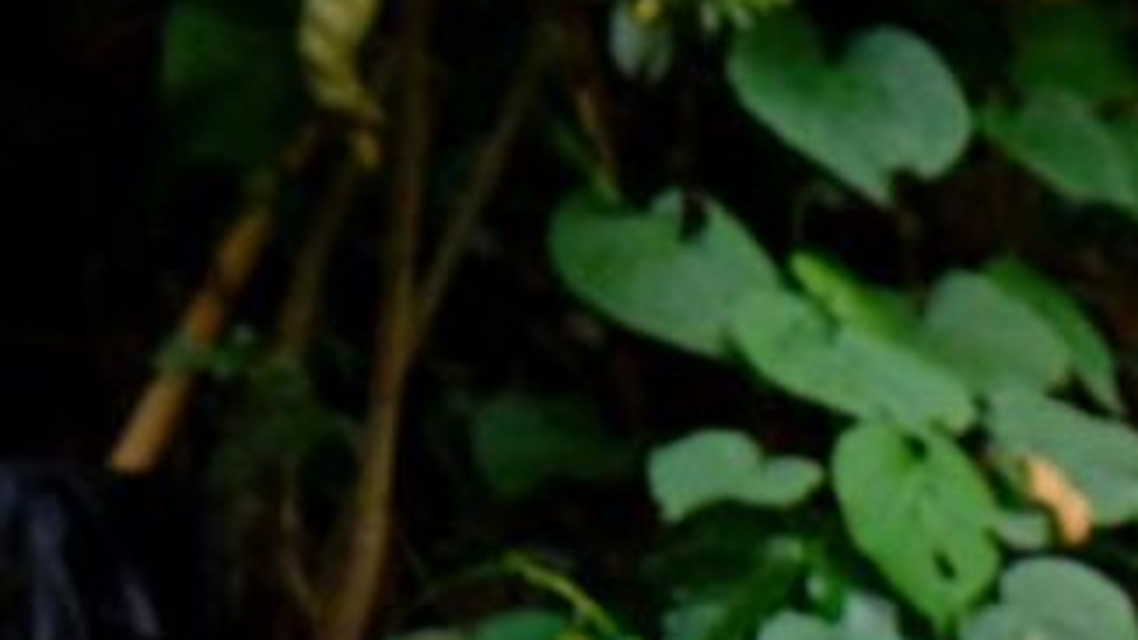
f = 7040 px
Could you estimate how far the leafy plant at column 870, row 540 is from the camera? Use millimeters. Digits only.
2147
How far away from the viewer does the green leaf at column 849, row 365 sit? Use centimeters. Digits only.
222.1
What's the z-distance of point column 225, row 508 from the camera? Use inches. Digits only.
95.4
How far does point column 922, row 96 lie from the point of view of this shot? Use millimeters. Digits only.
2287
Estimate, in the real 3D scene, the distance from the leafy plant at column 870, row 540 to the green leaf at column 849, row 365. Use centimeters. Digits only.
9.7
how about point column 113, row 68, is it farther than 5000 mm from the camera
no
